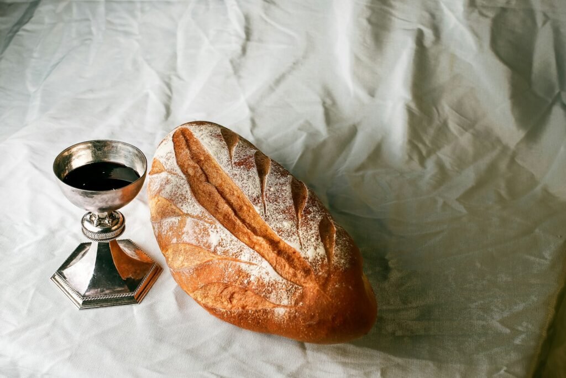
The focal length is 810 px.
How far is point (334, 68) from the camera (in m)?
1.091
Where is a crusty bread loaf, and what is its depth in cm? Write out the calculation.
Pixel: (255, 239)
Endpoints: (158, 149), (358, 336)
Size in pixels = √((358 − 158)² + (336 − 149)²) = 274 px
Actual size ≈ 26.6 cm
Depth = focal length × actual size / size in pixels = 810 × 26.6 / 274 = 78.6 cm
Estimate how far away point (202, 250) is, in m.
0.788
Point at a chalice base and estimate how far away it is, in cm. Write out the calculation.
Pixel: (106, 274)
Endpoints: (51, 279), (161, 268)
Size in pixels = √((161 − 51)² + (279 − 268)²) = 111 px
Actual size ≈ 11.3 cm
Depth = focal length × actual size / size in pixels = 810 × 11.3 / 111 = 82.5 cm
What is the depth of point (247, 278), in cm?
75.7
